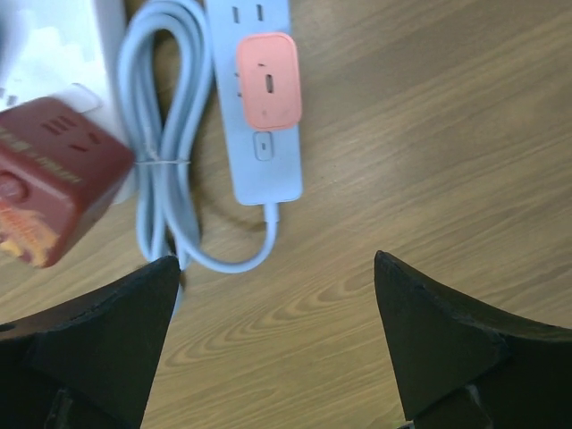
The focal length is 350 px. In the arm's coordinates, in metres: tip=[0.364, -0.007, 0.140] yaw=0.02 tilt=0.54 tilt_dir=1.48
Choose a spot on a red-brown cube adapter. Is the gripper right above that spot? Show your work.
Red-brown cube adapter: pixel (54, 179)
Where the gripper would land: (271, 202)
Gap right in the picture ≈ -0.092 m
Gap up in the picture ≈ 0.035 m
Picture right, in the arm's axes = (cos(yaw), sin(yaw)) = (cos(0.02), sin(0.02)) = (1.000, 0.020)
Picture up, in the arm's axes = (-sin(yaw), cos(yaw)) = (-0.020, 1.000)
Move = gap right × picture right + gap up × picture up = -0.092 × (1.000, 0.020) + 0.035 × (-0.020, 1.000) = (-0.093, 0.033) m
Target = tip + move = (0.364, -0.007) + (-0.093, 0.033) = (0.271, 0.026) m
Distance to move = √((-0.093)² + 0.033²) = 0.099 m
Lined up (within 0.02 m)? 0.099 ≥ 0.02, so no
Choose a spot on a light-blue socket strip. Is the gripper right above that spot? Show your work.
Light-blue socket strip: pixel (268, 170)
Where the gripper would land: (271, 202)
Gap right in the picture ≈ -0.001 m
Gap up in the picture ≈ 0.021 m
Picture right, in the arm's axes = (cos(yaw), sin(yaw)) = (cos(0.02), sin(0.02)) = (1.000, 0.020)
Picture up, in the arm's axes = (-sin(yaw), cos(yaw)) = (-0.020, 1.000)
Move = gap right × picture right + gap up × picture up = -0.001 × (1.000, 0.020) + 0.021 × (-0.020, 1.000) = (-0.001, 0.021) m
Target = tip + move = (0.364, -0.007) + (-0.001, 0.021) = (0.363, 0.014) m
Distance to move = √((-0.001)² + 0.021²) = 0.021 m
Lined up (within 0.02 m)? 0.021 ≥ 0.02, so no
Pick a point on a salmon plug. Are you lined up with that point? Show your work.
Salmon plug: pixel (268, 79)
Where the gripper would land: (271, 202)
Gap right in the picture ≈ 0.000 m
Gap up in the picture ≈ 0.073 m
Picture right, in the arm's axes = (cos(yaw), sin(yaw)) = (cos(0.02), sin(0.02)) = (1.000, 0.020)
Picture up, in the arm's axes = (-sin(yaw), cos(yaw)) = (-0.020, 1.000)
Move = gap right × picture right + gap up × picture up = 0.000 × (1.000, 0.020) + 0.073 × (-0.020, 1.000) = (-0.001, 0.073) m
Target = tip + move = (0.364, -0.007) + (-0.001, 0.073) = (0.363, 0.066) m
Distance to move = √((-0.001)² + 0.073²) = 0.073 m
Lined up (within 0.02 m)? 0.073 ≥ 0.02, so no
